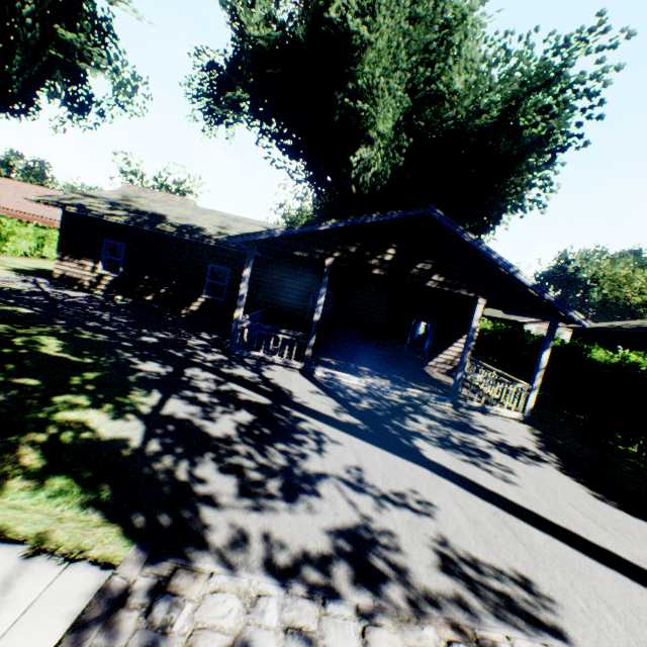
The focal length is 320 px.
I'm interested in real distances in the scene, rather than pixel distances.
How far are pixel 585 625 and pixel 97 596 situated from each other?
15.5ft

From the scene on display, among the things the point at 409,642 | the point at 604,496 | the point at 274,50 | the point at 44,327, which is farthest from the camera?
the point at 274,50

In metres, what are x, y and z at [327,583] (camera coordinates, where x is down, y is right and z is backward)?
(2.55, 0.03, -3.17)

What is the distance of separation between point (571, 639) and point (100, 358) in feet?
30.0

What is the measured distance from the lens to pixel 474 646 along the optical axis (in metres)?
2.89

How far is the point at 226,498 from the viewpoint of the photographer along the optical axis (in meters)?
4.00

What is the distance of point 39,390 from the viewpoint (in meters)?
5.51

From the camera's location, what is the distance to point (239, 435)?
559 centimetres

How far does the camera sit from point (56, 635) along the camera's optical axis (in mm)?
2197

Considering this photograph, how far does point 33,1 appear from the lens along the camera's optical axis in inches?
614

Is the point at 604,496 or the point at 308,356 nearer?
the point at 604,496

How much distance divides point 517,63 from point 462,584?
20157 mm

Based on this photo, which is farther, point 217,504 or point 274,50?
point 274,50

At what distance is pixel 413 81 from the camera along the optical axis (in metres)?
18.0

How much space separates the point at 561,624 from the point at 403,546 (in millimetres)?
1644

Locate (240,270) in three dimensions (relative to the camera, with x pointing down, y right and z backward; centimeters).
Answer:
(-250, -393, -1523)

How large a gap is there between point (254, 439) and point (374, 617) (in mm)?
3187

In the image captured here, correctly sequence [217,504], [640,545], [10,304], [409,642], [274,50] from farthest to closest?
[274,50]
[10,304]
[640,545]
[217,504]
[409,642]

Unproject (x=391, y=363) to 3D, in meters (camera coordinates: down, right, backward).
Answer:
(1.86, 3.17, -15.05)

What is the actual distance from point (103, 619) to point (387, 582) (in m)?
2.53

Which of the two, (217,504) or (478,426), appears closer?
(217,504)

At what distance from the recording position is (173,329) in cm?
1219

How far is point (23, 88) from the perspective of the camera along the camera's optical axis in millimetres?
21062
